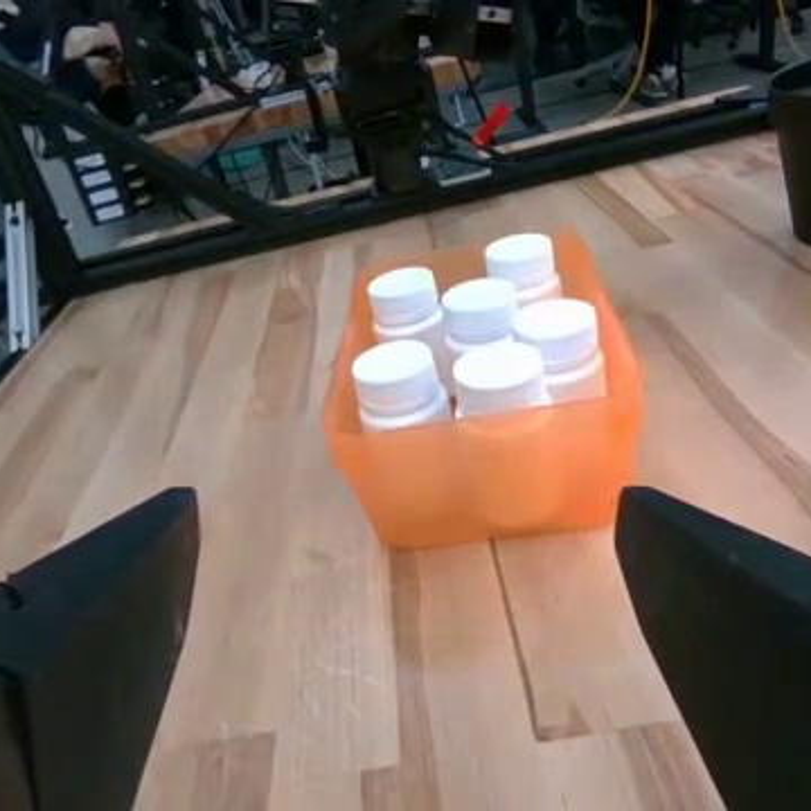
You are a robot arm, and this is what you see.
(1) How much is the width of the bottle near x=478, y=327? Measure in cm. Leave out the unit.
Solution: 3.1
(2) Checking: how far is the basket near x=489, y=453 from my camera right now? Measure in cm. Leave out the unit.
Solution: 28.0
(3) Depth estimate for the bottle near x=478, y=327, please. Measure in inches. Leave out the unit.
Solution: 12.3
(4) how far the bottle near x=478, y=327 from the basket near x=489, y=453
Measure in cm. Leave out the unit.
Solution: 6.1
